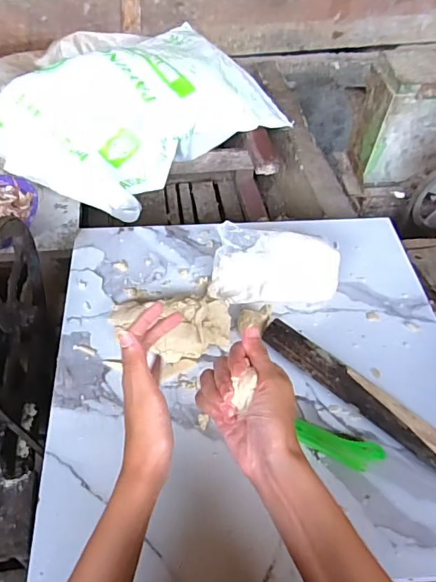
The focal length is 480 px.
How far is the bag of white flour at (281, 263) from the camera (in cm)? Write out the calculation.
Opposite edges: (213, 258), (339, 278)
Physical span ≈ 16.7 cm
Span in the image = √((339 - 213)² + (278 - 258)²) = 128 px
Distance from the camera = focal length × physical span / span in the image = 480 × 16.7 / 128 = 62.6 cm
